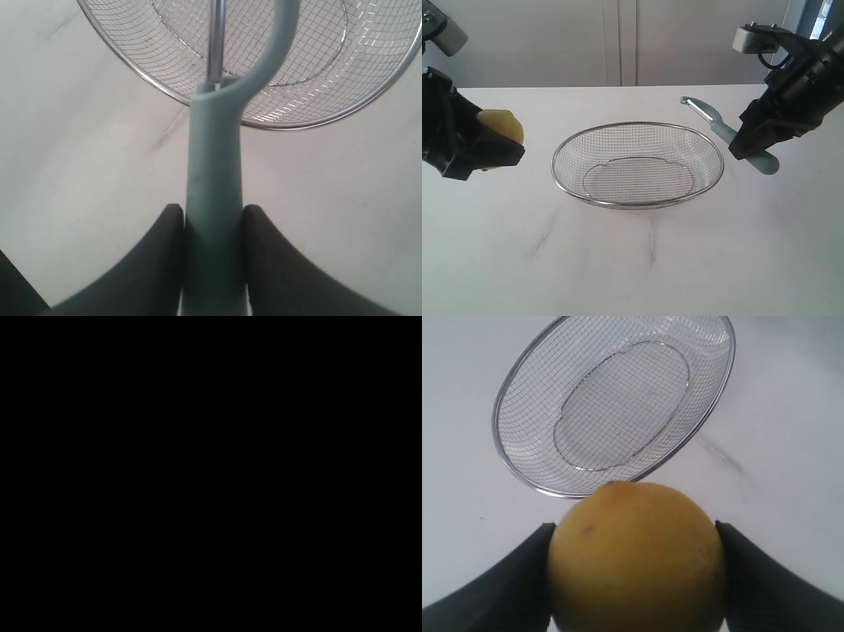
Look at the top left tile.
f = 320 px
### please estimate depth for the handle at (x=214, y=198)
4.0 in.

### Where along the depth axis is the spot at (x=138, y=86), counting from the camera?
It's roughly 13.3 in from the lens.

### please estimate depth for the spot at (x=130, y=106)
Maybe 13.3 in.

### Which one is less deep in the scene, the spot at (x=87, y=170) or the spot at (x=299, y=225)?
Closer: the spot at (x=299, y=225)

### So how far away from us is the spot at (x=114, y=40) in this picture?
10.8 in, roughly.

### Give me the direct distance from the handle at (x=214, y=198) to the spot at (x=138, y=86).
Around 10.1 in, point to point.

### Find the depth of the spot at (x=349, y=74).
Somewhere near 10.6 in.

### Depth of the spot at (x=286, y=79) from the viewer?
It's roughly 11.6 in from the lens.

